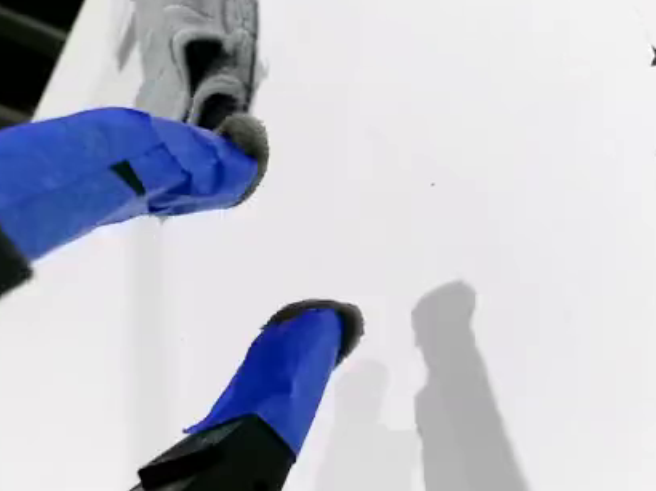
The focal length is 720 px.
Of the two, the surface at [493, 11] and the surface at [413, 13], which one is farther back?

The surface at [413, 13]

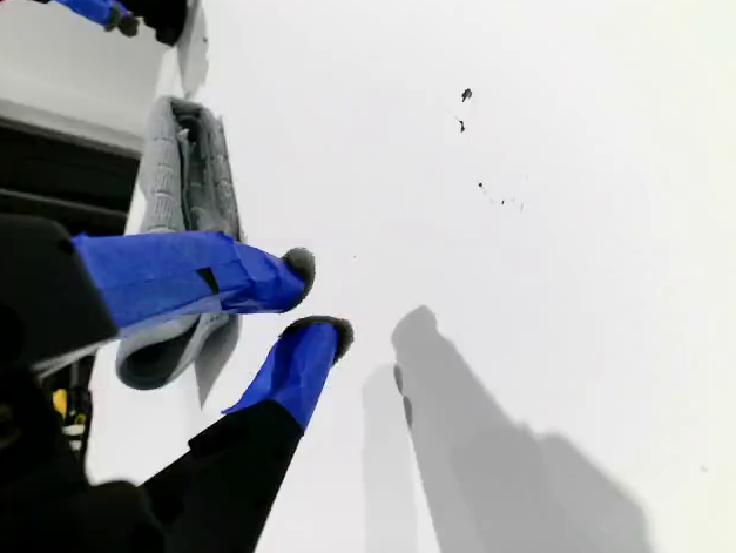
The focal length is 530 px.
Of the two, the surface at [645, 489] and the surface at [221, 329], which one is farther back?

The surface at [221, 329]

